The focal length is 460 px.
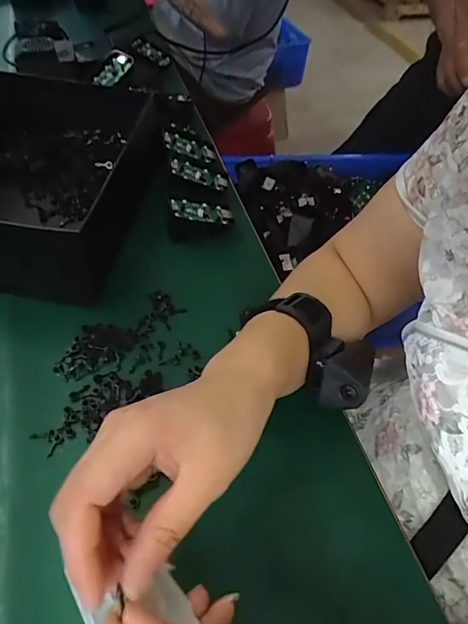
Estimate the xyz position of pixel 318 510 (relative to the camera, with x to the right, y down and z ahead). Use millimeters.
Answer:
(56, 131, 302)

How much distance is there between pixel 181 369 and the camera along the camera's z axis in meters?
0.370

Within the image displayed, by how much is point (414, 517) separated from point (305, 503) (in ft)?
0.292

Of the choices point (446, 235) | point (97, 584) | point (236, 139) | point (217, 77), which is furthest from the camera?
point (236, 139)

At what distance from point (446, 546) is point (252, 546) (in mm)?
131

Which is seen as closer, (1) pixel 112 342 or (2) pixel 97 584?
(2) pixel 97 584

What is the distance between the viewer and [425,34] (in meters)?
2.279

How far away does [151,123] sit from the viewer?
19.03 inches

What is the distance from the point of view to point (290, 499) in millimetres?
303

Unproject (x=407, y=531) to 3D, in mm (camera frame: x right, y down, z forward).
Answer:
(125, 159, 333)

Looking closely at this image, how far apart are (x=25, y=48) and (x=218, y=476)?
56.8 centimetres

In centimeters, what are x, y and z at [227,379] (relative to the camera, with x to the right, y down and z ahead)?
(-0.4, 3.6, 24.6)

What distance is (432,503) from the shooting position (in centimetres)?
32.2

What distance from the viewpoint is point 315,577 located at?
28.7 centimetres

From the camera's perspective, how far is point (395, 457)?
35.7 centimetres

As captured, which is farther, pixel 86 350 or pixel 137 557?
pixel 86 350

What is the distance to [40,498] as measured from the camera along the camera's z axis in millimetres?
299

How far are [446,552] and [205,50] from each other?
0.818m

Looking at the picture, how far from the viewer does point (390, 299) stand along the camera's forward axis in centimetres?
36.9

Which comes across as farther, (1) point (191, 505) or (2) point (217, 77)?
(2) point (217, 77)

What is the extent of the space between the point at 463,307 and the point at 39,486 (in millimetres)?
290

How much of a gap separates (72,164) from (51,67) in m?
0.215

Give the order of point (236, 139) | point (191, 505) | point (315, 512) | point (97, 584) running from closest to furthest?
point (97, 584) < point (191, 505) < point (315, 512) < point (236, 139)
